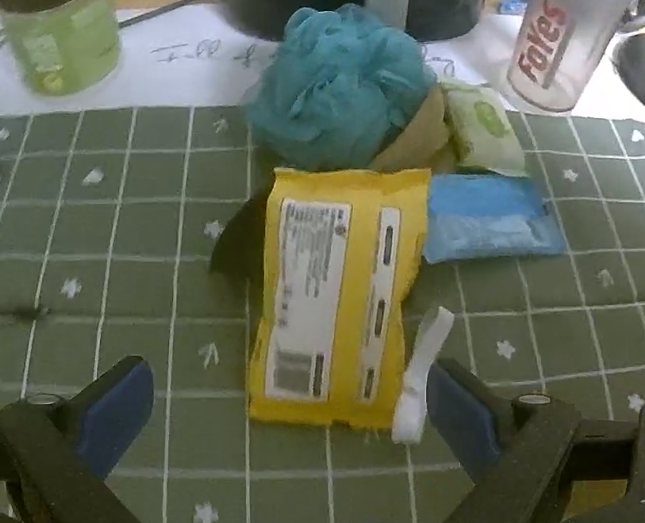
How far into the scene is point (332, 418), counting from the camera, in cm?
32.4
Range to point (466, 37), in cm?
51.8
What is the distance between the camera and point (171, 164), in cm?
41.9
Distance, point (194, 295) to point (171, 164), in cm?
11.1
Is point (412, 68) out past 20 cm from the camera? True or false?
true
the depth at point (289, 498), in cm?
30.7
